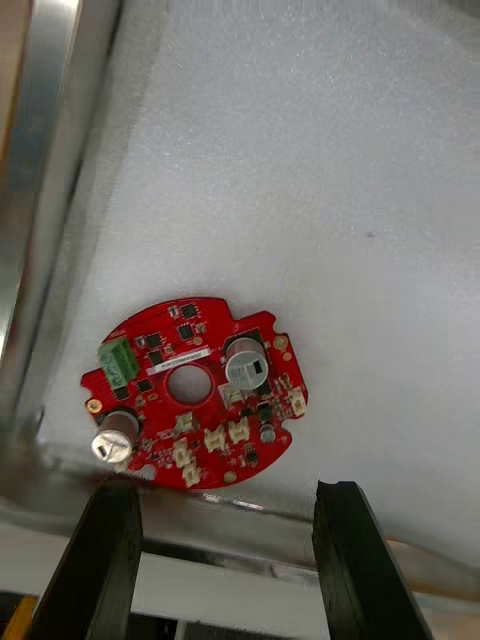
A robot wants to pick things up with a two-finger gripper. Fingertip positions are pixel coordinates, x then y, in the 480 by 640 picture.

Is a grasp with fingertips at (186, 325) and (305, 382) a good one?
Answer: Yes

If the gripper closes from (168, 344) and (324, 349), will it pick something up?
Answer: Yes

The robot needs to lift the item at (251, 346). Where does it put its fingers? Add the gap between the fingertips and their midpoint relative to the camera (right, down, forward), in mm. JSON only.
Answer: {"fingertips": [[199, 364], [292, 351]], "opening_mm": 38, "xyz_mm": [6, 19, 159]}

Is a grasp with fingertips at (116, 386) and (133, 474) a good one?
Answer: Yes

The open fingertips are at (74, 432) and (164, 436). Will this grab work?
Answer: Yes

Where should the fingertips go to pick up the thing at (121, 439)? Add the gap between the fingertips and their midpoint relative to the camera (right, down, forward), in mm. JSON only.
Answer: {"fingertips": [[75, 414], [160, 448]], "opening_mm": 39, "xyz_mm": [-48, 52, 167]}

